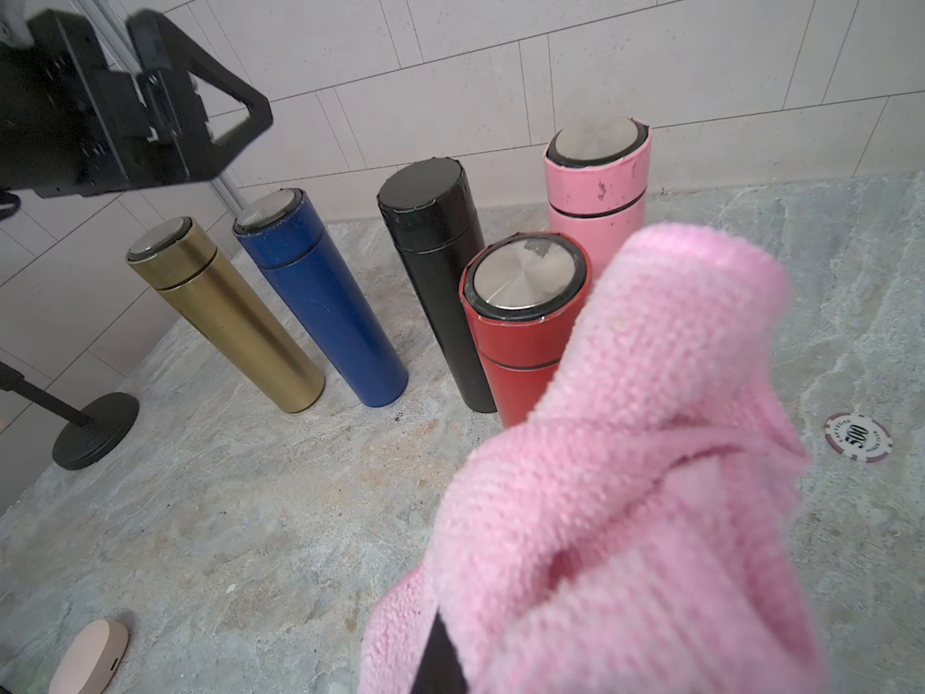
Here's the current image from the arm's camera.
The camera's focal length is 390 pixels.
Prompt: If the camera pans left, does the black stand located at 99,425 leave the frame later or earlier than whatever is at the centre right now?
Response: later

Prompt: Could the gripper sweep through the whole right half of the photo and hit the part of the black stand located at 99,425?
Response: no

